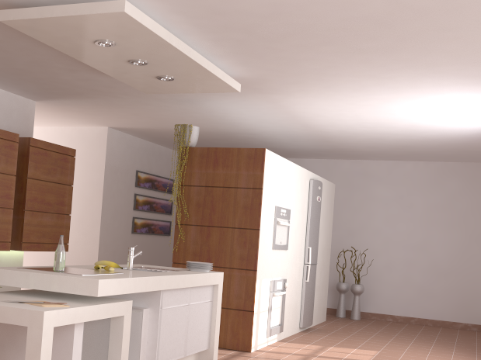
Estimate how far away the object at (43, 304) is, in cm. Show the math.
Endpoints: (21, 303), (67, 303)
True size ≈ 25.7 cm
Size in the image = 67 - 21 = 46 px
Focal length ≈ 690 px
Distance = focal length * true size / size in the image = 690 * 25.7 / 46 = 385.5 cm
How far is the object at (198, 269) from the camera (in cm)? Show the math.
Endpoints: (185, 269), (211, 266)
True size ≈ 21.6 cm
Size in the image = sqrt((211 - 185)^2 + (269 - 266)^2) = 26 px
Distance = focal length * true size / size in the image = 690 * 21.6 / 26 = 573.2 cm
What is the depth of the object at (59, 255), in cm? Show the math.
Endpoints: (61, 235), (59, 271)
True size ≈ 23.5 cm
Size in the image = sqrt((61 - 59)^2 + (271 - 235)^2) = 36 px
Distance = focal length * true size / size in the image = 690 * 23.5 / 36 = 450.4 cm
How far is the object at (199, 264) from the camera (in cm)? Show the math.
Endpoints: (185, 262), (213, 265)
True size ≈ 23.2 cm
Size in the image = sqrt((213 - 185)^2 + (265 - 262)^2) = 28 px
Distance = focal length * true size / size in the image = 690 * 23.2 / 28 = 571.7 cm
